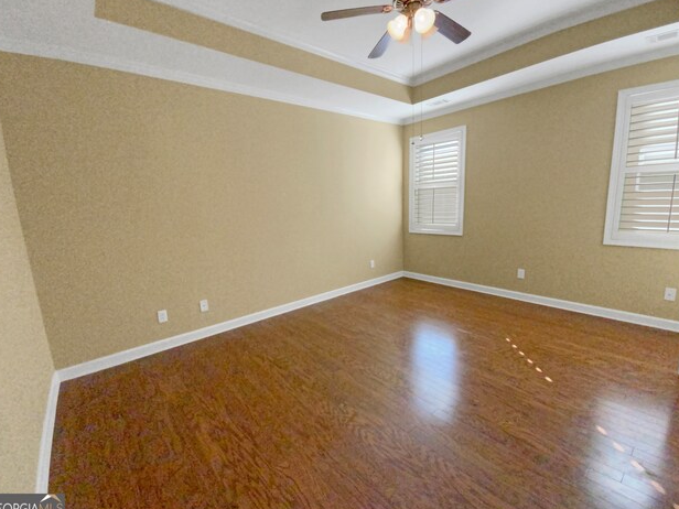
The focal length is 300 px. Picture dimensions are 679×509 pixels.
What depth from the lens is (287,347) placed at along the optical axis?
9.18 ft

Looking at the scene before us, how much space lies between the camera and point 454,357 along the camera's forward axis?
8.24 ft

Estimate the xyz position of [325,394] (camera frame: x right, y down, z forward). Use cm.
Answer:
(-10, 99, 208)

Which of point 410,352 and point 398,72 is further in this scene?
point 398,72

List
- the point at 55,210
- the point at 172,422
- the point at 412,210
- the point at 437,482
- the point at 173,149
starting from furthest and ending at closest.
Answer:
the point at 412,210 > the point at 173,149 > the point at 55,210 > the point at 172,422 > the point at 437,482

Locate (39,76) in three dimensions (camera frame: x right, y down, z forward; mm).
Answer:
(-2127, -1258, 2088)

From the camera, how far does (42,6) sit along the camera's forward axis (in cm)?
173

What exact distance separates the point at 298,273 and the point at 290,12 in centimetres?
260

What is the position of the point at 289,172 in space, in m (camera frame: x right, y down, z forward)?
(-0.60, -0.98, 3.53)

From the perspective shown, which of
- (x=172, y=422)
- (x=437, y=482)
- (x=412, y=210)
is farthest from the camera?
(x=412, y=210)

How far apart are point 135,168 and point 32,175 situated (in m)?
0.64

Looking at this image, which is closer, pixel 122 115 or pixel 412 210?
pixel 122 115

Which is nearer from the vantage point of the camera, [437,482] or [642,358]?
[437,482]

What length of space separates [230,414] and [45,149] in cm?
231

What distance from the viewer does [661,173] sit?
2.75m

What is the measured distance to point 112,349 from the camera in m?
2.53

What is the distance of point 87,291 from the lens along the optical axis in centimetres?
238

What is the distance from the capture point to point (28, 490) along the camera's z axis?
4.11 feet

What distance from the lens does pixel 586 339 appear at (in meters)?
2.74

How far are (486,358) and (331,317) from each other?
167 cm

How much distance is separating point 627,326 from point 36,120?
17.6 ft

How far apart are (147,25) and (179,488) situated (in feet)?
9.32

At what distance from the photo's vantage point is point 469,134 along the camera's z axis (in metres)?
4.08
